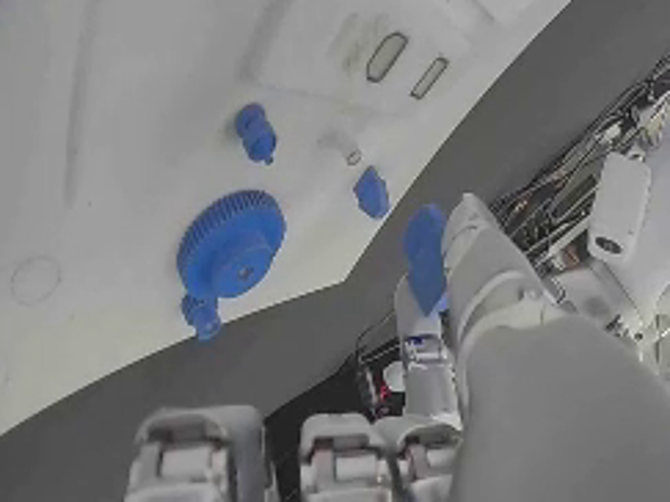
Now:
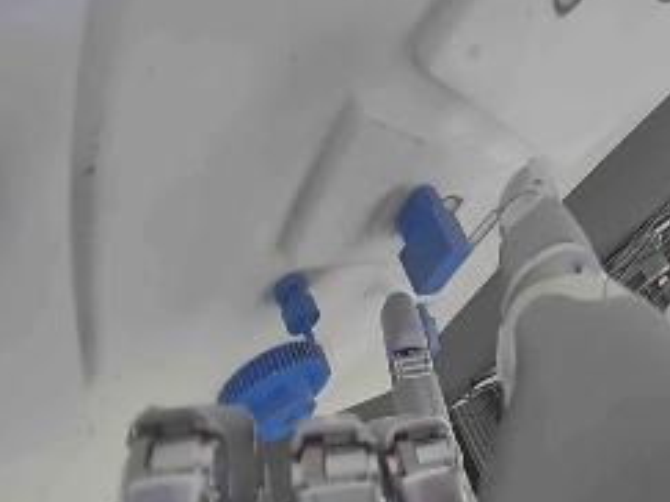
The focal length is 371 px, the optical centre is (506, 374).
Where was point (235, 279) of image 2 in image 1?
[203, 101]
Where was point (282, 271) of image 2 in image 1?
[245, 99]
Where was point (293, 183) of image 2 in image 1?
[262, 3]
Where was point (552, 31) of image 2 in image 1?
out of view
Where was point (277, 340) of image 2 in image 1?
[237, 182]
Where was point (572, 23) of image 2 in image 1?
out of view
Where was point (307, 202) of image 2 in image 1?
[272, 21]
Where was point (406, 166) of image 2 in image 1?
out of view
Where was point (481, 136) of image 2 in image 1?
out of view
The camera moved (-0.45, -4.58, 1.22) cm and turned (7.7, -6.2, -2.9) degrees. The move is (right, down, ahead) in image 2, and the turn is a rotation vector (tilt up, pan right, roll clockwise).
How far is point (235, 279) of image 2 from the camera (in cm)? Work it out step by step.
Match in image 1: (203, 101)
Lens distortion: too large to triangulate
Depth by eye ≈ 10.5 cm
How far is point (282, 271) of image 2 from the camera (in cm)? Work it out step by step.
Match in image 1: (245, 99)
Lens distortion: too large to triangulate
Depth by eye ≈ 12.0 cm
